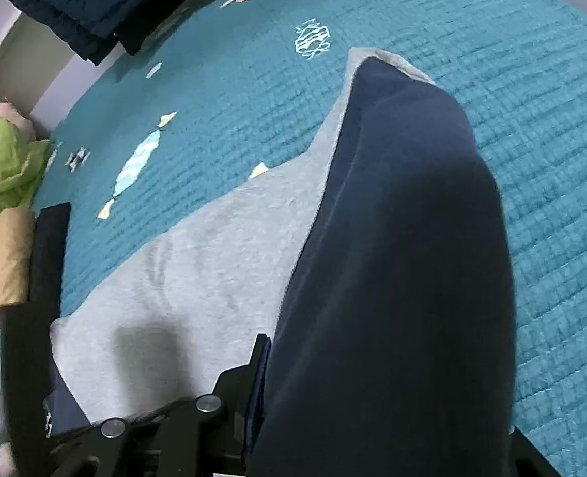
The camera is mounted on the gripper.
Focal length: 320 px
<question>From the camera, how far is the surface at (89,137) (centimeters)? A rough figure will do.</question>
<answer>68 cm</answer>
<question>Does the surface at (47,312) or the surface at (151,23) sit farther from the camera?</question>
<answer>the surface at (151,23)</answer>
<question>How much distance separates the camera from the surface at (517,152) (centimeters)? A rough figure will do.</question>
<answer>22 cm</answer>
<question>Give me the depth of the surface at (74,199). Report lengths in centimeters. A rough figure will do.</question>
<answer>57 cm</answer>
